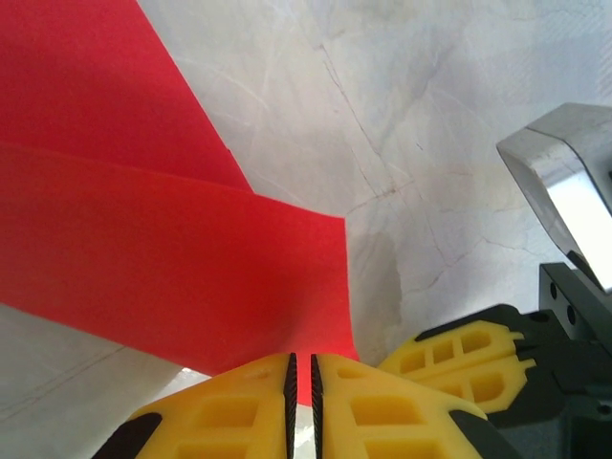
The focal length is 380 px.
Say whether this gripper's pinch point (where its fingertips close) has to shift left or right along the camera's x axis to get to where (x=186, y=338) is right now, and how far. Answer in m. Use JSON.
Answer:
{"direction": "left", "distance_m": 0.029}

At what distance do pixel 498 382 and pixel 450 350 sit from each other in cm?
2.6

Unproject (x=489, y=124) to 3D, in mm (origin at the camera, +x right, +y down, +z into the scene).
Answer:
(94, -53, 185)

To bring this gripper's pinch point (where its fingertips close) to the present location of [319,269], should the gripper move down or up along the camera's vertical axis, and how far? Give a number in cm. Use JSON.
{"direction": "up", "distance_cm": 2.6}

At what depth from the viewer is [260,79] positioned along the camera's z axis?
0.100m

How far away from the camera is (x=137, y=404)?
9.0cm

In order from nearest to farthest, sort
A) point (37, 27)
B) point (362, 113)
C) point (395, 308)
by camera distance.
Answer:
point (37, 27) < point (362, 113) < point (395, 308)

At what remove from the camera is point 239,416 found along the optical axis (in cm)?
7.1

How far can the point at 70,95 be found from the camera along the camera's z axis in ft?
0.242

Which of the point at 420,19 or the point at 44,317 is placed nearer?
the point at 44,317

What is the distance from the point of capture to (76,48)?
0.073 meters

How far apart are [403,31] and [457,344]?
114 millimetres

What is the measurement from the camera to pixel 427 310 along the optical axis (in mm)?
170

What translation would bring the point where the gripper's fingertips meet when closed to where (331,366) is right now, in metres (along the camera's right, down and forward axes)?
(0.006, -0.006, -0.013)

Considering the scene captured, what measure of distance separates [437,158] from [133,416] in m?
0.144

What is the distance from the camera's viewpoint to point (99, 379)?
0.084 meters

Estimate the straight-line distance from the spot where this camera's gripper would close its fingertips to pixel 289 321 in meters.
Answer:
0.014

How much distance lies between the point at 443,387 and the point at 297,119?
0.095 metres

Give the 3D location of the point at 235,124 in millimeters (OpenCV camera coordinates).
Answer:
(-17, -28, 97)

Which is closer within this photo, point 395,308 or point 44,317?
point 44,317

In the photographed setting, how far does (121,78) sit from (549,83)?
24.8 centimetres

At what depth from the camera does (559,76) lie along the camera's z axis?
9.35 inches

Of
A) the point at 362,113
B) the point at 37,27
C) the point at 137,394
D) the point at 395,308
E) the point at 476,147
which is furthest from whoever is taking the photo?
the point at 476,147

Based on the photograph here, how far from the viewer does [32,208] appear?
0.233 feet

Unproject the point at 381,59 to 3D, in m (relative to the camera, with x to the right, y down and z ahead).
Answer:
(0.028, -0.059, 0.129)

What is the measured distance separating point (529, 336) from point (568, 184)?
0.057 metres

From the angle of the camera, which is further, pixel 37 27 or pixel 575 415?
pixel 575 415
